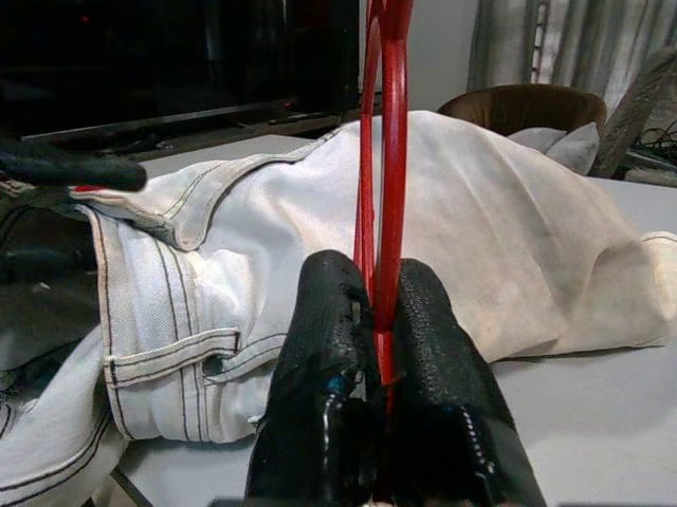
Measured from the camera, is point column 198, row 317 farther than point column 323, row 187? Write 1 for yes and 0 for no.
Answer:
0
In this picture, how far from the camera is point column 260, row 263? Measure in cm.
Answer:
~20.9 centimetres
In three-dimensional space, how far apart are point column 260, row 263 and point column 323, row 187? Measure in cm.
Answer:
~5.7 centimetres
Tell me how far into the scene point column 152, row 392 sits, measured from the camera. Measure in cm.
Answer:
~19.0 centimetres
